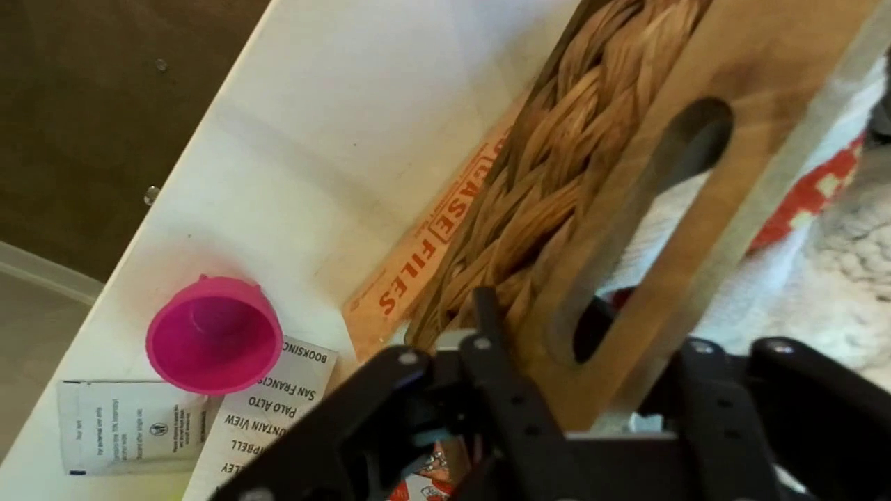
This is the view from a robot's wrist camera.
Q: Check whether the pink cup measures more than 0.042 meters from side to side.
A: yep
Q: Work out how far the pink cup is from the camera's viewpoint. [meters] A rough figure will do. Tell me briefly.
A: The pink cup sits 0.27 meters from the camera.
